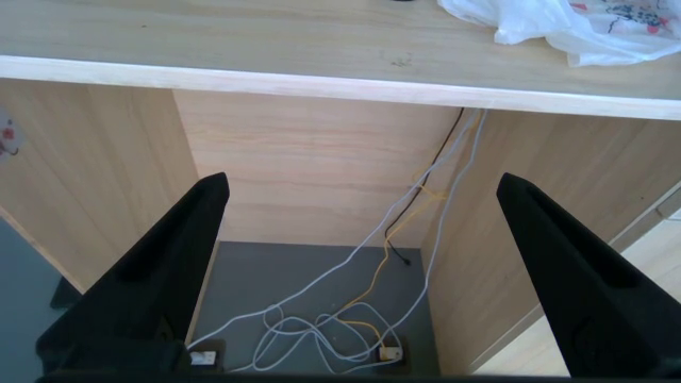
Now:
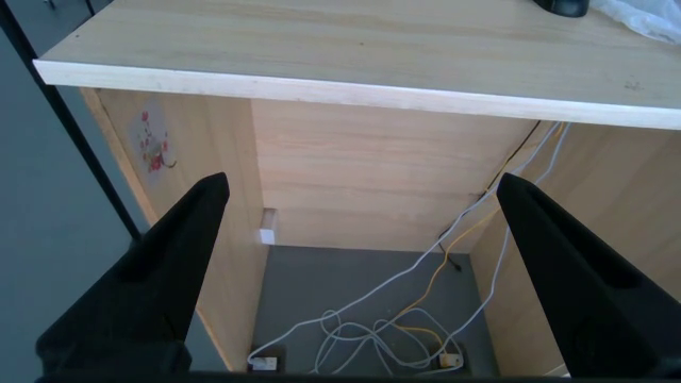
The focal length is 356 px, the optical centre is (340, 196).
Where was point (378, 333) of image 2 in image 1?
[319, 327]
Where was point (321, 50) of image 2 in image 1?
[82, 30]
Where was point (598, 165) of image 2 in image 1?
[508, 154]
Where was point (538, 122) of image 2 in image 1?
[461, 114]
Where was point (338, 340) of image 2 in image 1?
[279, 335]
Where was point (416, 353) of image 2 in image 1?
[356, 347]
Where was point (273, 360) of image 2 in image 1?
[212, 354]
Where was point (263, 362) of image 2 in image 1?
[201, 356]
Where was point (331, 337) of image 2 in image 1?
[272, 331]
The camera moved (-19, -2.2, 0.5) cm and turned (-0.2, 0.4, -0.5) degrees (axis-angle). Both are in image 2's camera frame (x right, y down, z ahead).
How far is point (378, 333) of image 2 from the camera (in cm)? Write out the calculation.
Match in image 1: (319, 327)
Lens distortion: small
With the camera's turn undone = (319, 327) rotated by (0.2, -0.4, 0.5) degrees = (315, 325)
Shift in x = 315 - 378 = -63 px
Pixels from centre = 315 - 340 = -25 px
Depth = (focal length · move right - pixels from centre · move ahead) / shift = (356 · (-19) - (-25) · 0.5) / (-63) = (-6764 - (-12.5)) / (-63) = -6751.5 / (-63) = 107.2 cm
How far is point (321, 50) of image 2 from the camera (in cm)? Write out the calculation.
Match in image 1: (82, 30)
Lens distortion: small
With the camera's turn undone = (82, 30) rotated by (0.2, -0.4, 0.5) degrees = (79, 25)
Shift in x = 79 - 321 = -242 px
Pixels from centre = 79 - 340 = -261 px
Depth = (focal length · move right - pixels from centre · move ahead) / shift = (356 · (-19) - (-261) · 0.5) / (-242) = (-6764 - (-130.5)) / (-242) = -6633.5 / (-242) = 27.4 cm
